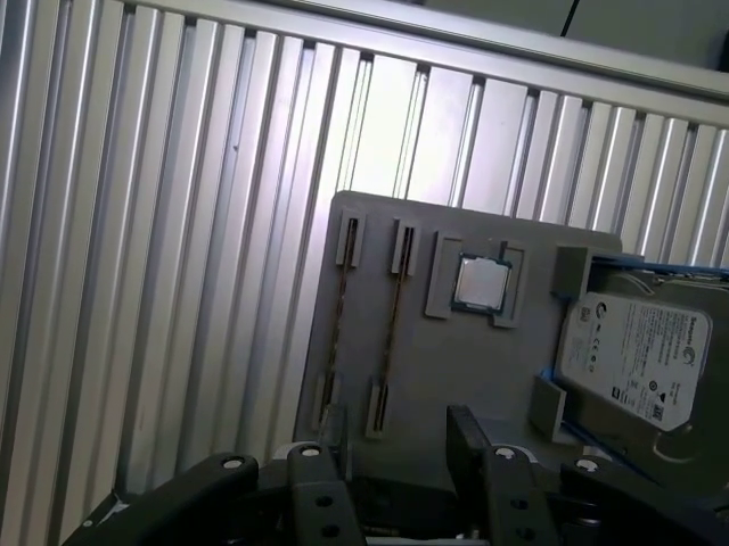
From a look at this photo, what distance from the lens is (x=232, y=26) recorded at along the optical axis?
0.978 ft

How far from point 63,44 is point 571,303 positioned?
38.2 cm

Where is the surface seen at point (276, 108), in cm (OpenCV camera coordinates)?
(-6.0, -11.5, 30.3)

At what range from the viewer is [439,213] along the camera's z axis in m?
0.305

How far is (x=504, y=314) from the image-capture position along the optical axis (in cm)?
30.3

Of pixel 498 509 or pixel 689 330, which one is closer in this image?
pixel 498 509

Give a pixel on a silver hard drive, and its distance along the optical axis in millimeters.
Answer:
(638, 364), 233 millimeters

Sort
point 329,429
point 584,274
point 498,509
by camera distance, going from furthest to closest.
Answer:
point 584,274, point 329,429, point 498,509

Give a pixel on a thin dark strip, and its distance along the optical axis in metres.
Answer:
(390, 324), 0.309 metres

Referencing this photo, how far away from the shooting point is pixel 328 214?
30.5 centimetres

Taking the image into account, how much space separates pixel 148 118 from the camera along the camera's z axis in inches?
11.82

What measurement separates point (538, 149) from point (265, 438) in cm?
28.0

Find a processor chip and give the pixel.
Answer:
(481, 283)

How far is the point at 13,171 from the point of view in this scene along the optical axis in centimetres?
29.9

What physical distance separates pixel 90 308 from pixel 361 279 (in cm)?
18.8

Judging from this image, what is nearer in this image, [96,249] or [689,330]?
[689,330]

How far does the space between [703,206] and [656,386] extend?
0.179 m

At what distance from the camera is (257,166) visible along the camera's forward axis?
1.002 ft

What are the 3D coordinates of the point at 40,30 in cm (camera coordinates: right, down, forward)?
(-21.4, -16.3, 29.3)

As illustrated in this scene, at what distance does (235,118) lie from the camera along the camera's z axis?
30.3 cm

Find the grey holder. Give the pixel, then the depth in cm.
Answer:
[456,377], 31.4 cm
